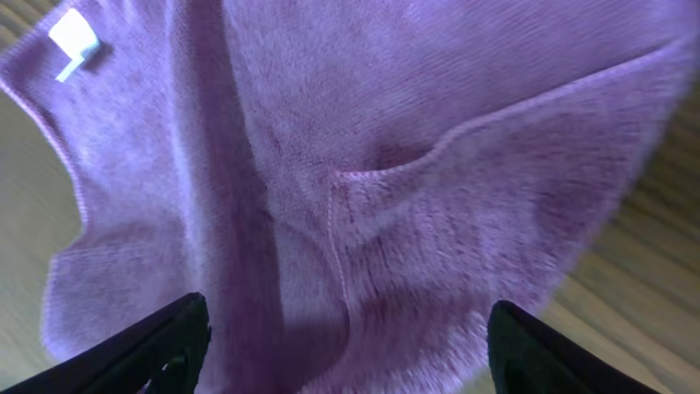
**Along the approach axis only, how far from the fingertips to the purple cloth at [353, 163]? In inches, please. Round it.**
3 inches.

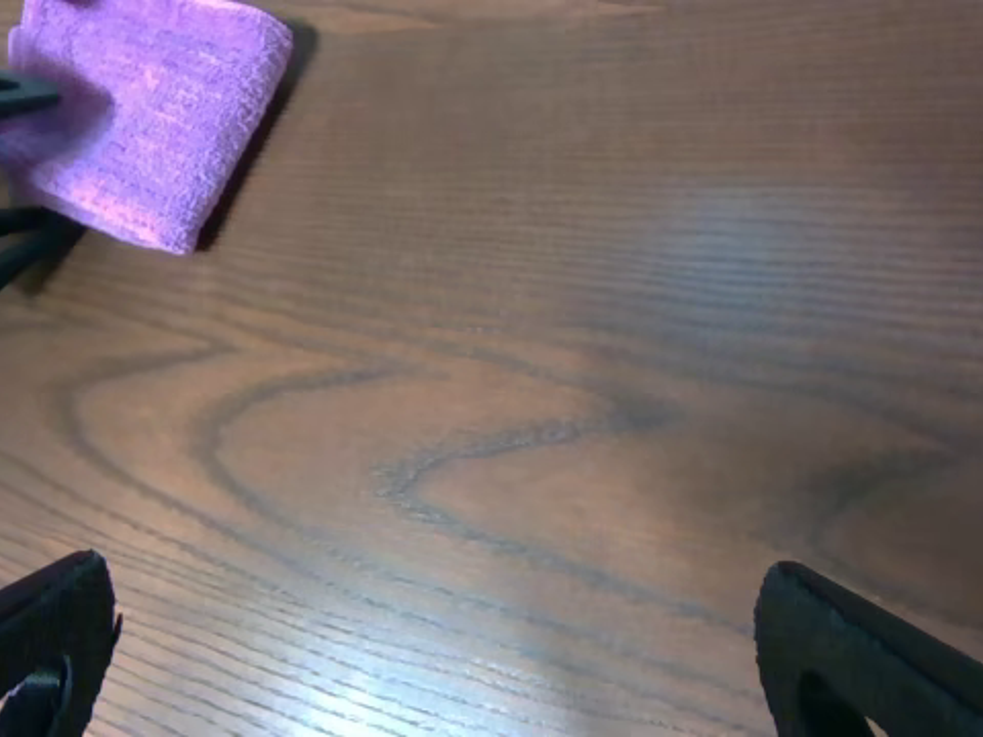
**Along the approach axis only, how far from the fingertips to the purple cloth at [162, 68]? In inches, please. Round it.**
12 inches.

